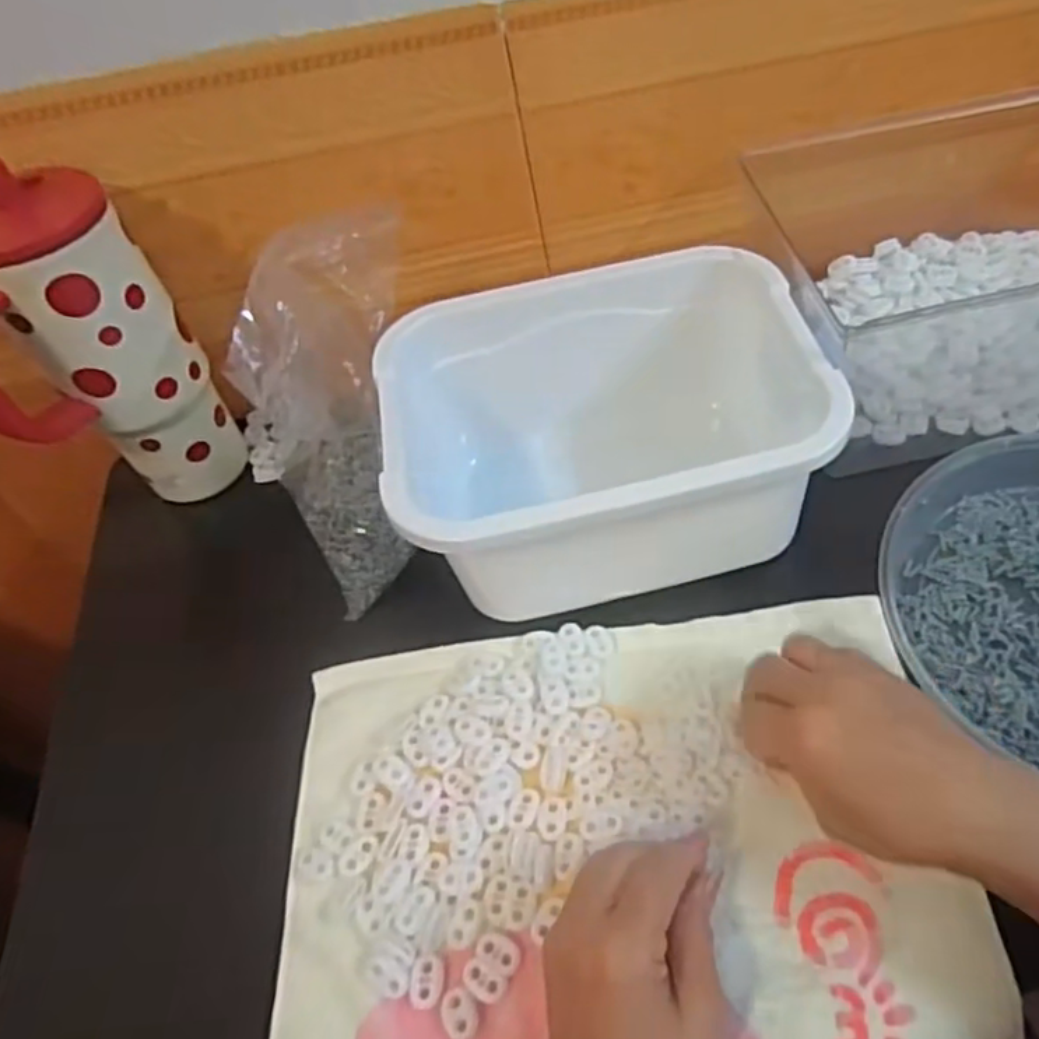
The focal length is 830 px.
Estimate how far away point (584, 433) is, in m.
0.454
